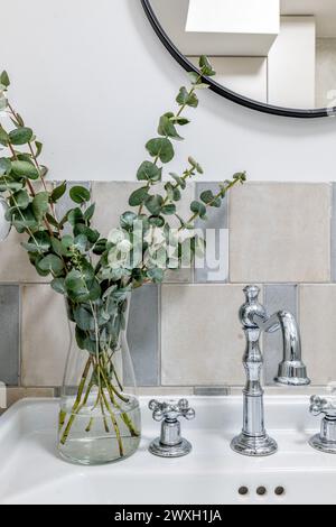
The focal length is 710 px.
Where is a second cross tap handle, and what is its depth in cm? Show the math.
Pixel: (170, 427)
Endpoints: (169, 456), (171, 400)
Span in the image = sqrt((171 - 169)^2 + (456 - 400)^2) = 56 px
Physical span ≈ 7.1 cm
Depth = focal length * physical span / span in the image = 710 * 7.1 / 56 = 90.0 cm
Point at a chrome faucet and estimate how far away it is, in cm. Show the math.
Pixel: (253, 371)
Endpoints: (255, 454), (258, 288)
Span in the image = sqrt((258 - 255)^2 + (454 - 288)^2) = 166 px
Physical span ≈ 20.9 cm
Depth = focal length * physical span / span in the image = 710 * 20.9 / 166 = 89.4 cm
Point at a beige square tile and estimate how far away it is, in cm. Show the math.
Pixel: (43, 336)
Endpoints: (43, 285), (44, 386)
Span in the image = sqrt((44 - 43)^2 + (386 - 285)^2) = 101 px
Physical span ≈ 13.8 cm
Depth = focal length * physical span / span in the image = 710 * 13.8 / 101 = 97.0 cm
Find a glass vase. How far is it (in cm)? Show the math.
Pixel: (99, 389)
Endpoints: (99, 304), (99, 463)
Span in the image = 463 - 304 = 159 px
Physical span ≈ 19.4 cm
Depth = focal length * physical span / span in the image = 710 * 19.4 / 159 = 86.6 cm
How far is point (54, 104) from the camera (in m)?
0.987
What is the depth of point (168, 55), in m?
0.984
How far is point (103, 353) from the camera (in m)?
0.864
